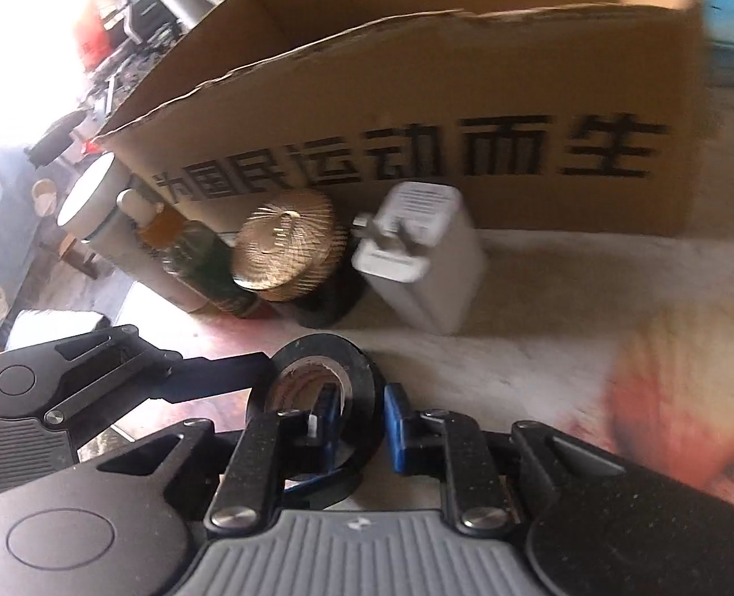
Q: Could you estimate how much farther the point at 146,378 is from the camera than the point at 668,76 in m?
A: 0.068 metres
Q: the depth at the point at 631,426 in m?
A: 0.134 metres
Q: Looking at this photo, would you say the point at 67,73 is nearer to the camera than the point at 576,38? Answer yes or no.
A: no
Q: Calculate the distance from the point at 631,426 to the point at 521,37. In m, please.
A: 0.140 metres
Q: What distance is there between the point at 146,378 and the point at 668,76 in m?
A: 0.218 metres
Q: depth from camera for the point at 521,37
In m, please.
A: 0.101 metres
